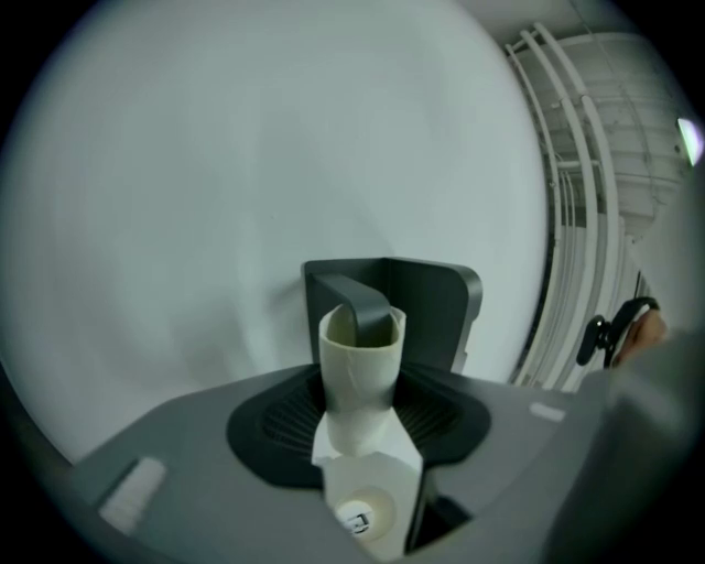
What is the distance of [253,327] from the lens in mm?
118

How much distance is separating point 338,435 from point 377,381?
0.05 meters

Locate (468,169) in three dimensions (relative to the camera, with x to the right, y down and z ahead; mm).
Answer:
(169, -166, 188)

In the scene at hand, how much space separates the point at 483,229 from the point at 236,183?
314mm

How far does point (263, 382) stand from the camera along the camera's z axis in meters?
0.06

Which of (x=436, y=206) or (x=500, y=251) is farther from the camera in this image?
(x=500, y=251)

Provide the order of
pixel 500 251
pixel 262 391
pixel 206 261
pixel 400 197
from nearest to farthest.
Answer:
pixel 262 391 → pixel 206 261 → pixel 400 197 → pixel 500 251

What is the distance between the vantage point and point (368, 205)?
140mm

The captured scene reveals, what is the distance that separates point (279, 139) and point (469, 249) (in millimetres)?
257

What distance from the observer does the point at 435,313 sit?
0.11 m

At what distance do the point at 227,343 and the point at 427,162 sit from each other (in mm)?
269

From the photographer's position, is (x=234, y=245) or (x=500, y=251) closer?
(x=234, y=245)

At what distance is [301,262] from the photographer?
0.13m

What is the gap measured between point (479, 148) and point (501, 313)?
0.34m

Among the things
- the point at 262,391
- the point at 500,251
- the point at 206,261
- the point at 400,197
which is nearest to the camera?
the point at 262,391

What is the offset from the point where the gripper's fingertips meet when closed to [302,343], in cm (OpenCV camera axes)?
(-5.3, 0.0, 2.7)

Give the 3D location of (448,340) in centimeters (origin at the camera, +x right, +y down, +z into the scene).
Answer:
(6.3, 4.0, 9.8)

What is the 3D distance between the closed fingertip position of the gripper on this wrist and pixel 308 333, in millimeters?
55

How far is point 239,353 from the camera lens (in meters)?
0.12

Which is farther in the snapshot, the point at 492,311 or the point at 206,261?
the point at 492,311

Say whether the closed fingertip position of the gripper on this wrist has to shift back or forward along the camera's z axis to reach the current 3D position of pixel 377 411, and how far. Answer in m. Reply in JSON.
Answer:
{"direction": "back", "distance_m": 0.034}

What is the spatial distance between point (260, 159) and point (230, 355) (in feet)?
0.52

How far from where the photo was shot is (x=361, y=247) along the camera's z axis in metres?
0.14

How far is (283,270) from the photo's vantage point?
122 mm

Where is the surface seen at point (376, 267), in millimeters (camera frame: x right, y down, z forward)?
(20, -13, 149)

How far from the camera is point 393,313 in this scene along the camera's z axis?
8.3cm

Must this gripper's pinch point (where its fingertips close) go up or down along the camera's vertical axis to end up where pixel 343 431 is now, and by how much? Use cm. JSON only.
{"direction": "down", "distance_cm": 3.6}
